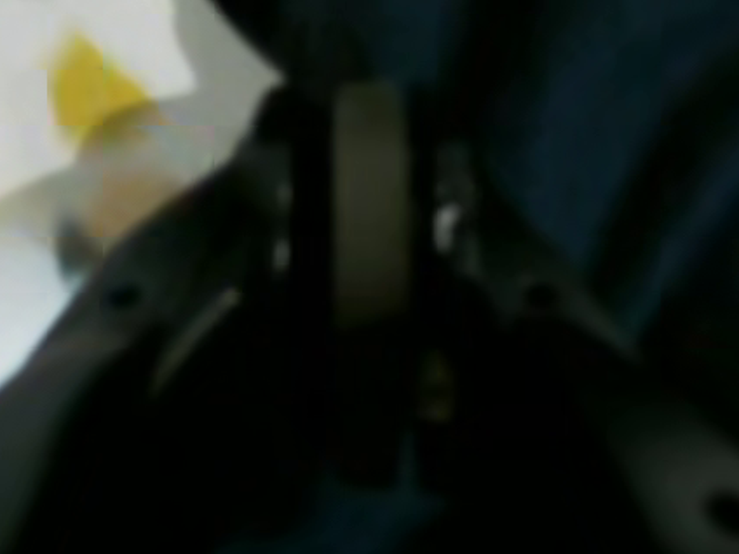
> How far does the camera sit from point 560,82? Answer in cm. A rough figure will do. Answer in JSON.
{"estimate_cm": 11}
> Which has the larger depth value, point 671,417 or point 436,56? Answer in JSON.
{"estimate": "point 436,56"}
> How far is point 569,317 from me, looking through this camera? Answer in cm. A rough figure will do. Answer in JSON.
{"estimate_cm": 9}
